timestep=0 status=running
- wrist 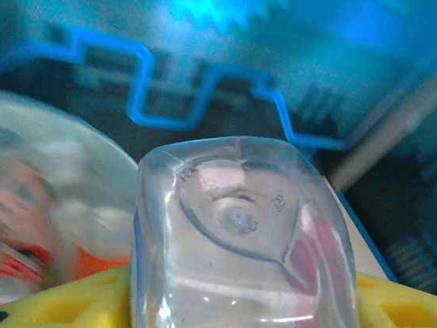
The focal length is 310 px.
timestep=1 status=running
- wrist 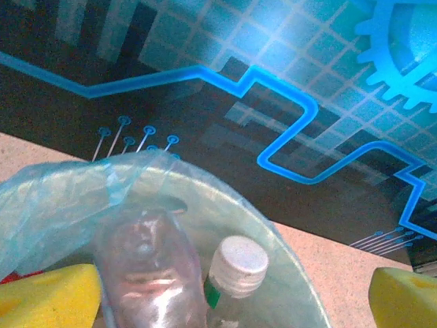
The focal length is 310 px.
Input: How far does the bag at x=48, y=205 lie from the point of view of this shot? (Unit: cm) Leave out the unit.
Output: 17.1
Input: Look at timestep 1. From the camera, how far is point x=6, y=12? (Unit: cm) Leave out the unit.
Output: 31.8
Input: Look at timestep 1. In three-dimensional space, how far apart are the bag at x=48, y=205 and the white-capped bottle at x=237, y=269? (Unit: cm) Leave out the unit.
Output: 12.4
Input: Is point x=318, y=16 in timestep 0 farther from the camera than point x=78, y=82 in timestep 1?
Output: Yes
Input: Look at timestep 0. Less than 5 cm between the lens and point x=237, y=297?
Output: No
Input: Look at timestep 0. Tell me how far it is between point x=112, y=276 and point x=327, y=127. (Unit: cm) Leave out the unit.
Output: 74.4
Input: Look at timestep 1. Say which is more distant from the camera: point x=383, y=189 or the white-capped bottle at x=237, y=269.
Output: point x=383, y=189
